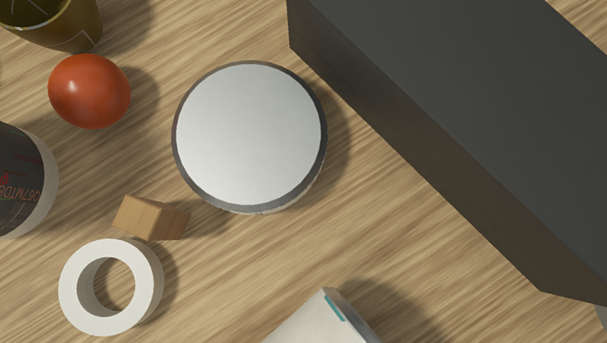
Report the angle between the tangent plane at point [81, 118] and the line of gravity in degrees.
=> ~28 degrees
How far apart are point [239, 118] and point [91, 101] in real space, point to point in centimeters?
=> ~7.9 cm
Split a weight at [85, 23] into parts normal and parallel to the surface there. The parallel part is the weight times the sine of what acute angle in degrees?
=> ~81 degrees
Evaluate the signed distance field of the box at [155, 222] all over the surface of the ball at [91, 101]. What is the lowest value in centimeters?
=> ~5.1 cm
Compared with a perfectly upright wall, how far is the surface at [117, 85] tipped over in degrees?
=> ~25 degrees
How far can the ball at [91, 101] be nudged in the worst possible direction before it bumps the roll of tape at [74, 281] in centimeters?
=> ~6.3 cm
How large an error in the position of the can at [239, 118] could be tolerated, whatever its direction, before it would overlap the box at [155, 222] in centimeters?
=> ~1.4 cm
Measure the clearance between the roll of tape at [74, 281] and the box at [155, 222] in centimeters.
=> ~1.0 cm
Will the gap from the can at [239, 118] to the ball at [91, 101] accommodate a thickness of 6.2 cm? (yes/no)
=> no
